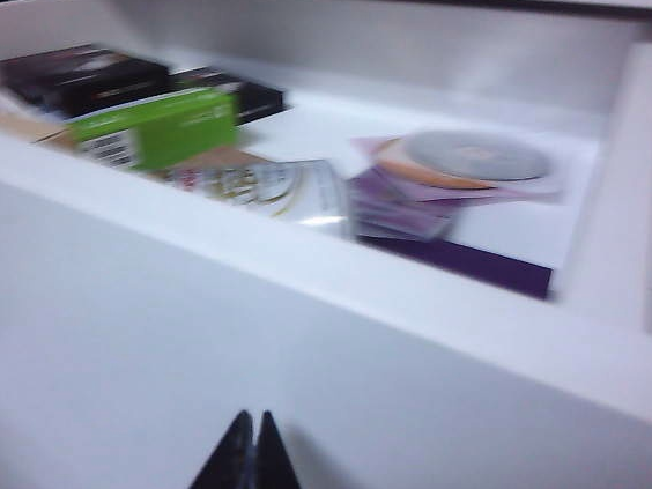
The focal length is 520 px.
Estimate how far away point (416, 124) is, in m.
0.50
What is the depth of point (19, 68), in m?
0.45
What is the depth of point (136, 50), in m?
0.65
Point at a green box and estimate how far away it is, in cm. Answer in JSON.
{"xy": [149, 134], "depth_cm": 40.7}
